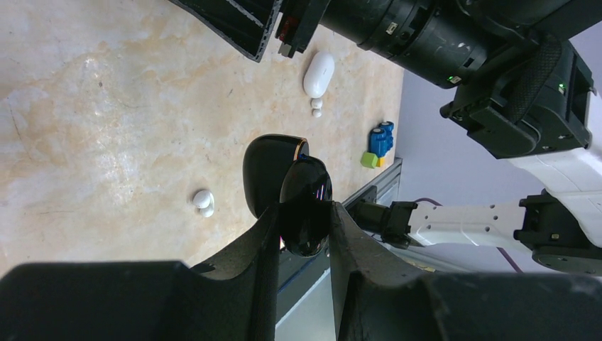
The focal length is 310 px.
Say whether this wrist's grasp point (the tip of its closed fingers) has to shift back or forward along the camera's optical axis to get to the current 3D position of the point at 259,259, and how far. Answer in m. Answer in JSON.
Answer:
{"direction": "back", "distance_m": 0.066}

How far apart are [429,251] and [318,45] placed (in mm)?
710

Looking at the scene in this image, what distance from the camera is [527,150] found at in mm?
206

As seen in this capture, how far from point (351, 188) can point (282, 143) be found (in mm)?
505

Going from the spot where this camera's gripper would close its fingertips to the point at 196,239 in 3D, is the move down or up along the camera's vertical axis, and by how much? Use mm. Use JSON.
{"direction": "down", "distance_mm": 52}

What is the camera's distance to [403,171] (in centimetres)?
91.5

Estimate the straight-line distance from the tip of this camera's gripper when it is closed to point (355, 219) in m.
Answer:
0.51

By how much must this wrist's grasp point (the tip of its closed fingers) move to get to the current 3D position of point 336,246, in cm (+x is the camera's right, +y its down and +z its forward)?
(1.1, 0.8, -4.0)

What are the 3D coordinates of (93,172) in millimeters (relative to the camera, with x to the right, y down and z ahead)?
(-154, 2, 220)

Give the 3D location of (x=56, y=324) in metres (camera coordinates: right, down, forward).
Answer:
(-0.024, 0.015, 0.029)

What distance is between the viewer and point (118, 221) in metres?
0.24

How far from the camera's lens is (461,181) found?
827mm

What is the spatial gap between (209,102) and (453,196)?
765 millimetres

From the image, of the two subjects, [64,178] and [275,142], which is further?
[64,178]

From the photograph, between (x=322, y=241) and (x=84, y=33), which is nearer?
(x=322, y=241)

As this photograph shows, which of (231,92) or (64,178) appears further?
(231,92)

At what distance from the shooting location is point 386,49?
0.648 ft

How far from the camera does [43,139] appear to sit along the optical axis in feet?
0.63

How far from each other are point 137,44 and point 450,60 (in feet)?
0.73

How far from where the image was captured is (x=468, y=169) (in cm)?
80.6

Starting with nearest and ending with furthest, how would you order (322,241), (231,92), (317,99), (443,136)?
(322,241), (231,92), (317,99), (443,136)

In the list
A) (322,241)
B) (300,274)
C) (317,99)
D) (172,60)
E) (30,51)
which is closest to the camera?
(322,241)

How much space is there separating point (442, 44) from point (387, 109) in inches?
21.71

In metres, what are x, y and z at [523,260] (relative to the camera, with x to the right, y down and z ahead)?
(0.535, 0.221, 0.746)

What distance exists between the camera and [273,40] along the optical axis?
0.35m

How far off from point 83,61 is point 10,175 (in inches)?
3.28

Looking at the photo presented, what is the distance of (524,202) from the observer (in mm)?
399
